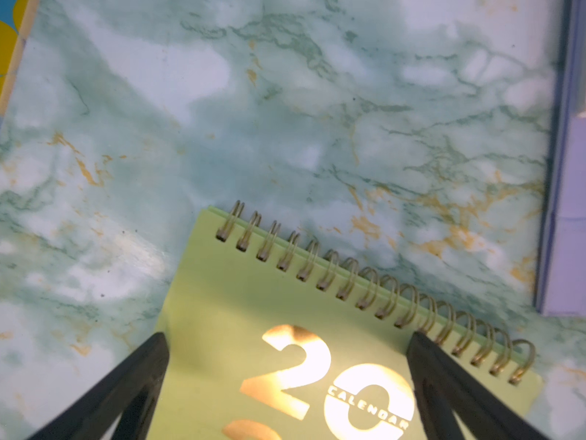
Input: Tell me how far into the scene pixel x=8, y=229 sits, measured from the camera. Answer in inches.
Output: 4.2
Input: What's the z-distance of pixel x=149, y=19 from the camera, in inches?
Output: 3.6
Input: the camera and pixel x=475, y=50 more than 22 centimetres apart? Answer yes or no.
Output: No
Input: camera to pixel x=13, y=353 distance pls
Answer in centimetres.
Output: 11.9
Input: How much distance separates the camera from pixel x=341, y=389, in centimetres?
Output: 11.1
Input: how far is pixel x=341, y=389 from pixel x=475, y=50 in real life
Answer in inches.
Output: 5.5
